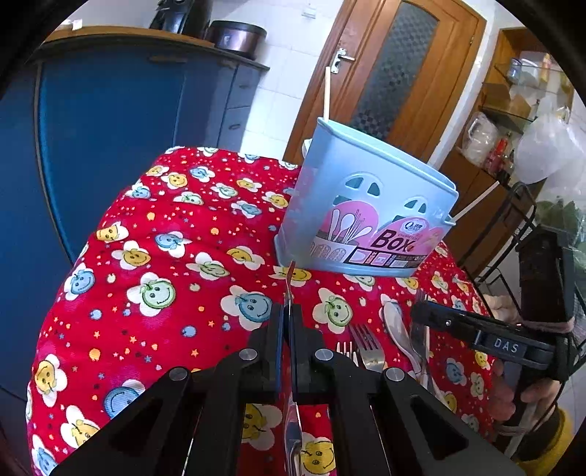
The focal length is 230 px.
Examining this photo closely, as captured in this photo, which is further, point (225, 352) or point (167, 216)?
point (167, 216)

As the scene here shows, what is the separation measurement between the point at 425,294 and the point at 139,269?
311mm

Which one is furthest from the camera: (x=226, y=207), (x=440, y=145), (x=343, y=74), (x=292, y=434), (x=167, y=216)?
(x=440, y=145)

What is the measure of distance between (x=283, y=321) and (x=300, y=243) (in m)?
0.109

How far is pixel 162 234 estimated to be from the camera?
0.207 metres

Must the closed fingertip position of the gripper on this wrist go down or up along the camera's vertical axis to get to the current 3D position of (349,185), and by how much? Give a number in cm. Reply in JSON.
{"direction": "up", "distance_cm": 8.5}

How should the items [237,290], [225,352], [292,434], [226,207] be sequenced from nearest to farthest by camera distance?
1. [292,434]
2. [225,352]
3. [237,290]
4. [226,207]

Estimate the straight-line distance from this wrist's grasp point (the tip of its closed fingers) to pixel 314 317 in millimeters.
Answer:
57

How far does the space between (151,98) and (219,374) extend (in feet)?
2.074

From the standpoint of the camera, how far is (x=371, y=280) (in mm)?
227

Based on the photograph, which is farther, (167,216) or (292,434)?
(167,216)

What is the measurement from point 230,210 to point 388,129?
4.294 feet

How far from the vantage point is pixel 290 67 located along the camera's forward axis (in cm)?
99.6

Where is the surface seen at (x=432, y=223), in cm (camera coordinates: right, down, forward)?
(14.8, -2.9, 19.8)

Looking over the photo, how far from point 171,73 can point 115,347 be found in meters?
0.650

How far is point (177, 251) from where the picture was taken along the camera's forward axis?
196 mm

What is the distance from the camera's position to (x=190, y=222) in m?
0.230

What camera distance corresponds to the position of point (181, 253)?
0.647 feet

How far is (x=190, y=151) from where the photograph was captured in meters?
0.346

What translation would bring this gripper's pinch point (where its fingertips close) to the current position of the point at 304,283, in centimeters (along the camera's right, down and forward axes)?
(1.4, -0.7, 6.6)

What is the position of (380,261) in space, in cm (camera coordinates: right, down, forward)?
(9.8, 1.1, 22.8)

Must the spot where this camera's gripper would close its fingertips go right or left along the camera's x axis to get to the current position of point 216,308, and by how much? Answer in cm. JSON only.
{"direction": "left", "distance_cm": 5.2}

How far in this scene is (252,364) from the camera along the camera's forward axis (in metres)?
0.073

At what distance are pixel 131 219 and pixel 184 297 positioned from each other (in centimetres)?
12.6

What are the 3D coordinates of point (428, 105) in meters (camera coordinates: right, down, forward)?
(0.845, -0.883, 0.963)

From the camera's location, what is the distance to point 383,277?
23.9 cm
